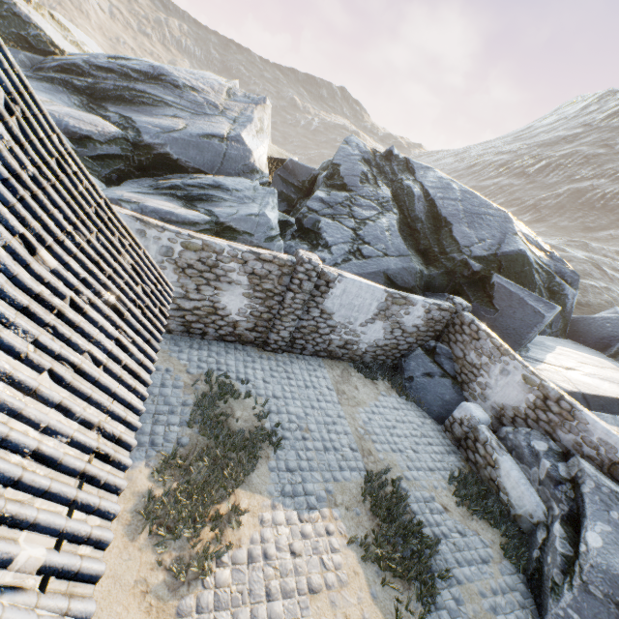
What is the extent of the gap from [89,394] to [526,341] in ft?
47.7

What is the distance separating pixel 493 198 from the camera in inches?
2815

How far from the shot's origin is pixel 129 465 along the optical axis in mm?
2596

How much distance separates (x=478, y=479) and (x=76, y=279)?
10.1m

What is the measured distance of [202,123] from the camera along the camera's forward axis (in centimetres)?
1548

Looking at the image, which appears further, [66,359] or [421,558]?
[421,558]

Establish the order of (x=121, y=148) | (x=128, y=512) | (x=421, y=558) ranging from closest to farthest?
(x=128, y=512)
(x=421, y=558)
(x=121, y=148)

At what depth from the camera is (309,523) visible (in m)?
5.74

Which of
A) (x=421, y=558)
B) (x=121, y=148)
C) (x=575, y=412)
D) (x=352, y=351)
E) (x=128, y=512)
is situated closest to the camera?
(x=128, y=512)

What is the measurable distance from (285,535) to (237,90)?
899 inches

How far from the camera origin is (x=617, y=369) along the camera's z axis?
11.8m

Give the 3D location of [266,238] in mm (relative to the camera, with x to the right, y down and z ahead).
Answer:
(-1661, -2744, 11945)

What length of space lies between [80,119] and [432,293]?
15.9 metres

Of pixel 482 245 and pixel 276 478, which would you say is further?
pixel 482 245

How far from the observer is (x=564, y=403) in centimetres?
779

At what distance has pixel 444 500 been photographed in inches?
291

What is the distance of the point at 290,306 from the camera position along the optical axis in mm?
8914

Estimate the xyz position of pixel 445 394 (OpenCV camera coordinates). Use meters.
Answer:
(4.52, 2.81, 10.29)

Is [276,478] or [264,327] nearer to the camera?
[276,478]

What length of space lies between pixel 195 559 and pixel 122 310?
3956 mm

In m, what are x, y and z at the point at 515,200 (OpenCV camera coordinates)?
(45.57, -24.13, 68.62)

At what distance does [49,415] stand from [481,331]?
10727 millimetres

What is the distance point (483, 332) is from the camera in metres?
9.93
